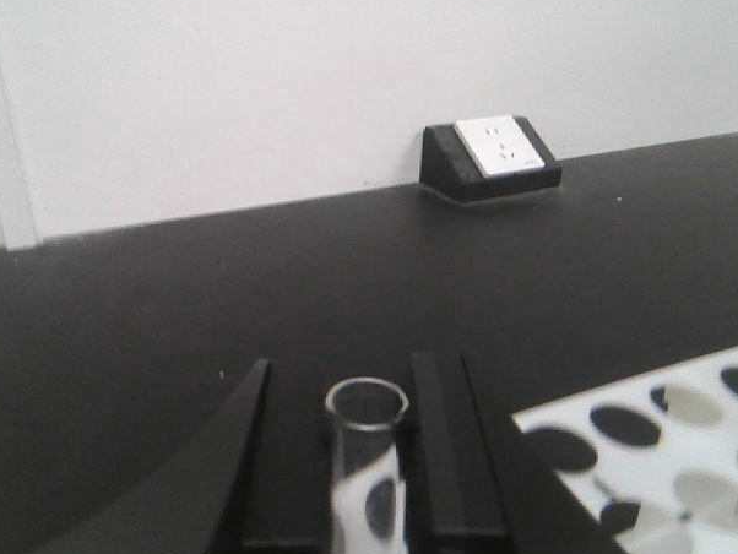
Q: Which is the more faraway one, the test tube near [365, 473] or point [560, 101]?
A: It's point [560, 101].
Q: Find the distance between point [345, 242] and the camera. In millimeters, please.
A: Approximately 578 mm.
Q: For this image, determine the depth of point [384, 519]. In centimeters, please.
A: It's about 11.3 cm away.
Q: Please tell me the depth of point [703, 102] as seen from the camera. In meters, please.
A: 0.932 m from the camera.
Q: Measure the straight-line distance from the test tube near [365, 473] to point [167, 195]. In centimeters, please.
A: About 55.3 cm.
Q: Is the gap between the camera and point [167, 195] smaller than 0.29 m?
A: no
